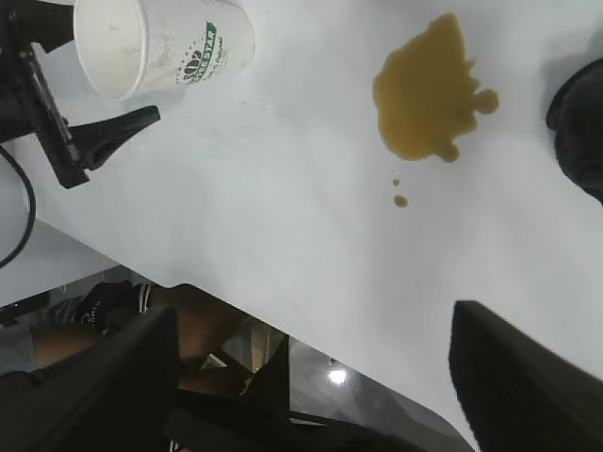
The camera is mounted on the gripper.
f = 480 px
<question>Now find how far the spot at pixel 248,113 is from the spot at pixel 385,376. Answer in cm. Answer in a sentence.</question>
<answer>As the crow flies, the spot at pixel 385,376 to the spot at pixel 248,113 is 25.1 cm.</answer>
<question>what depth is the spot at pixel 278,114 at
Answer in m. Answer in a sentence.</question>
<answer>Relative to the camera, the spot at pixel 278,114 sits at a depth of 0.405 m.</answer>
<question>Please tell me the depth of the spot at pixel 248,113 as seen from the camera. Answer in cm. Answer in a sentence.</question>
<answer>From the lens, the spot at pixel 248,113 is about 42.5 cm away.</answer>
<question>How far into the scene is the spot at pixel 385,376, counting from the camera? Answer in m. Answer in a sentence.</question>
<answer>The spot at pixel 385,376 has a depth from the camera of 0.394 m.</answer>
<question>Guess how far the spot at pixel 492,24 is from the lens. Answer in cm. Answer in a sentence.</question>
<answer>Seen from the camera, the spot at pixel 492,24 lies at a depth of 28.9 cm.</answer>
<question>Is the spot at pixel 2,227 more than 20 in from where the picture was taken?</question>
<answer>Yes.</answer>
